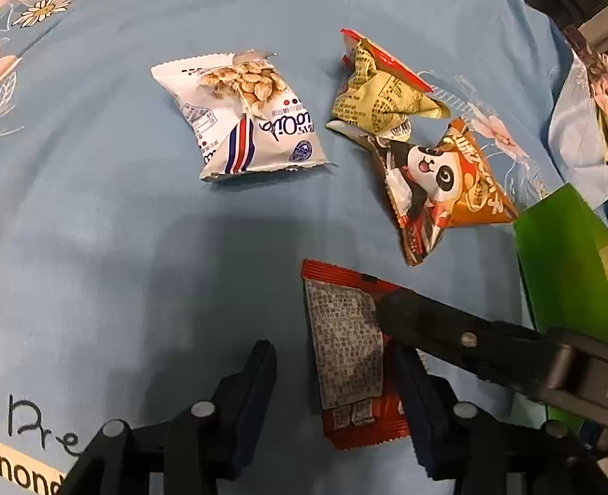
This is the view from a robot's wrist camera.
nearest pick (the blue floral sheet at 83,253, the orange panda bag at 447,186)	The blue floral sheet
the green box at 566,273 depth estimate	0.174 metres
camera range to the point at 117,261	0.110 metres
